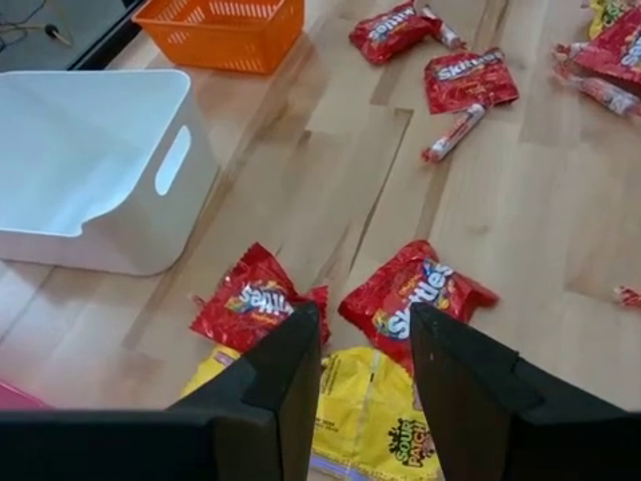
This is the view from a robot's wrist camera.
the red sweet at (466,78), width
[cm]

7 centimeters.

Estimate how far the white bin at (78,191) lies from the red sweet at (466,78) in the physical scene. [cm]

35 centimeters.

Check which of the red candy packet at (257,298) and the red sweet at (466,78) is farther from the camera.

The red sweet.

